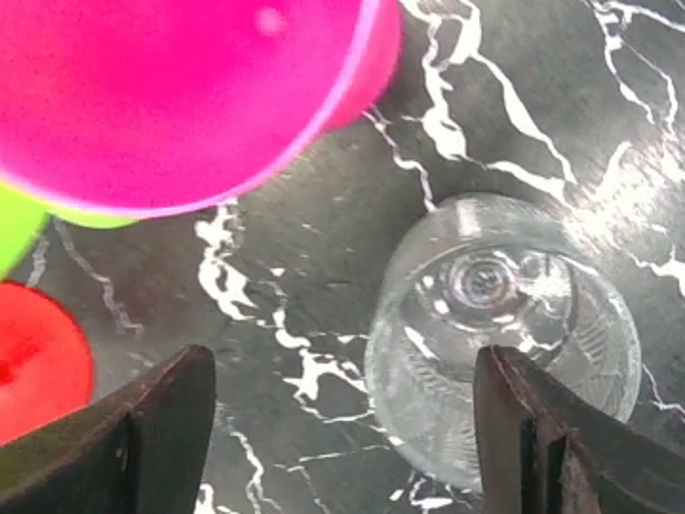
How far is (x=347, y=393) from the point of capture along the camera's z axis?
309 millimetres

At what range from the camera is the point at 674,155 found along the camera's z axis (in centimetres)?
27.2

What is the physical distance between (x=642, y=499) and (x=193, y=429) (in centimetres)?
8.2

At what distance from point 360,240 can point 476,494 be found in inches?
4.69

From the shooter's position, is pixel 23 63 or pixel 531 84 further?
pixel 531 84

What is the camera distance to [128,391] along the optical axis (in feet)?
0.380

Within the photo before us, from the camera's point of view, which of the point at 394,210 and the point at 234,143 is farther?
the point at 394,210

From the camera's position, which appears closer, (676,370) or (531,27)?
(531,27)

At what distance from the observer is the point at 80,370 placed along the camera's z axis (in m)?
0.319

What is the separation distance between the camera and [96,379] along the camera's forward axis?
1.056 ft

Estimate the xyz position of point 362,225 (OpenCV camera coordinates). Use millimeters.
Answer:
(8, -12, 293)

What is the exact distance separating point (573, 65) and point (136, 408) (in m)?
0.219

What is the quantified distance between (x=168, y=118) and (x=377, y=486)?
21.7cm

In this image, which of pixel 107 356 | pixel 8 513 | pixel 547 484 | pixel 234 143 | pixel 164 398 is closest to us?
pixel 8 513

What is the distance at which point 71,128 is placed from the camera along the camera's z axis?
140 mm

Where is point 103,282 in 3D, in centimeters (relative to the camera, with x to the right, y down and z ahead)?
(-9.7, 1.1, 31.2)

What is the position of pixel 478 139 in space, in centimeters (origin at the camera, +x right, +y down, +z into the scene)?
(5.1, -4.4, 28.0)

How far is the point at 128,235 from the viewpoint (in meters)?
0.306

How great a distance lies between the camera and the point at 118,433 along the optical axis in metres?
0.097

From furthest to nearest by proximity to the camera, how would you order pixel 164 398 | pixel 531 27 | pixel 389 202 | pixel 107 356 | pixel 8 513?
1. pixel 107 356
2. pixel 389 202
3. pixel 531 27
4. pixel 164 398
5. pixel 8 513

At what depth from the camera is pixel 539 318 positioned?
0.284 m

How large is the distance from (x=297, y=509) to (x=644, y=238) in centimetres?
18.4
